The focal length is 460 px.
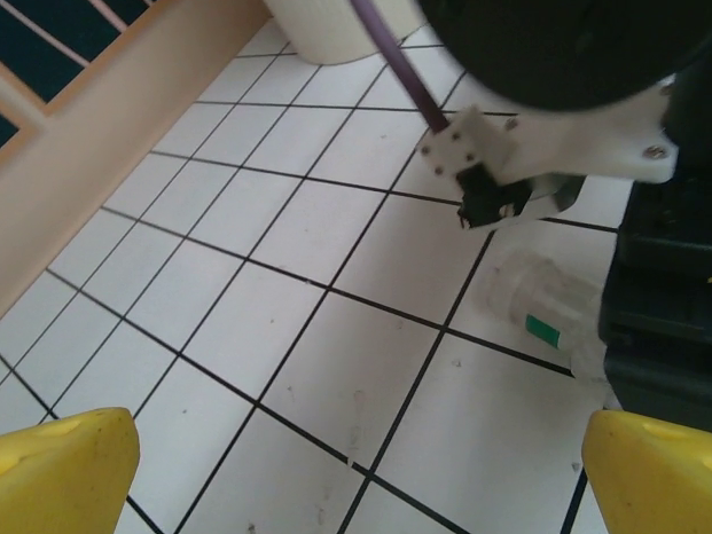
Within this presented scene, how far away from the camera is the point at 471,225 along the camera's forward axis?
0.591 feet

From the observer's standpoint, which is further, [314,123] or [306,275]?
[314,123]

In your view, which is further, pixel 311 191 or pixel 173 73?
pixel 173 73

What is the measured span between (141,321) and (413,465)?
292mm

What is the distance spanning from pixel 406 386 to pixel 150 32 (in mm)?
611

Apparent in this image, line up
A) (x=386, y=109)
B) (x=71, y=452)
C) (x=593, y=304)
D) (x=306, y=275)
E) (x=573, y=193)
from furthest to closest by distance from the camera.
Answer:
(x=386, y=109)
(x=306, y=275)
(x=593, y=304)
(x=573, y=193)
(x=71, y=452)

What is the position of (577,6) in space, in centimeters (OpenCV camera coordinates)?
(3.0, -3.5, 6.0)

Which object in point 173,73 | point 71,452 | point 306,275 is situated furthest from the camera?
point 173,73

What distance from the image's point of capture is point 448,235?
33.5 cm

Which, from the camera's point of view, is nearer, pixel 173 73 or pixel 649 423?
pixel 649 423

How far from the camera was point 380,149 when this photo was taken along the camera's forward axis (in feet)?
1.383

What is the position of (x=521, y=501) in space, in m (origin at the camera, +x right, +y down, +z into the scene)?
(0.082, 0.117, 0.225)

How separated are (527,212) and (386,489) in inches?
6.89

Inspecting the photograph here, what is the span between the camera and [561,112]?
0.072 meters

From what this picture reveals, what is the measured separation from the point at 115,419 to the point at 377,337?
0.763ft

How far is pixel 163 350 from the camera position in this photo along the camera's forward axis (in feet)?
1.271

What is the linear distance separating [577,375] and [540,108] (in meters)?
0.206

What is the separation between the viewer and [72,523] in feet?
0.245

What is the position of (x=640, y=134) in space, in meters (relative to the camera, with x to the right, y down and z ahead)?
(0.080, -0.037, 0.127)

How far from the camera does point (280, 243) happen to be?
0.403m

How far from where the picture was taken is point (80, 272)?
20.20 inches

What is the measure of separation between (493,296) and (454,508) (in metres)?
0.119

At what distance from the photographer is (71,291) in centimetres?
49.7
